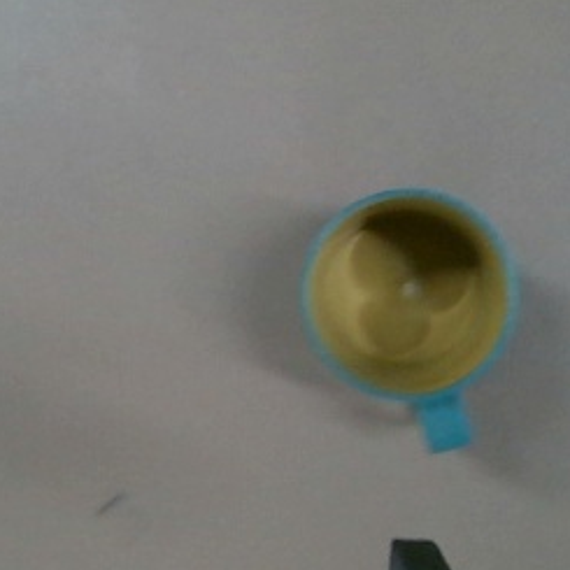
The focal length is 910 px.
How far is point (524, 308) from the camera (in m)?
0.433
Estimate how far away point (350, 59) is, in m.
0.457
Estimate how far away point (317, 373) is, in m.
0.455
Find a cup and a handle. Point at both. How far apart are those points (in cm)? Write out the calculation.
Cup: pixel (408, 280), depth ≈ 44.4 cm
Handle: pixel (443, 419), depth ≈ 35.8 cm
Difference in the image plane ≈ 5.3 cm
Depth difference = 44.4 - 35.8 = 8.6 cm
Total distance = sqrt(difference in the image plane^2 + depth difference^2) = sqrt(5.3^2 + 8.6^2) = 10.1 cm
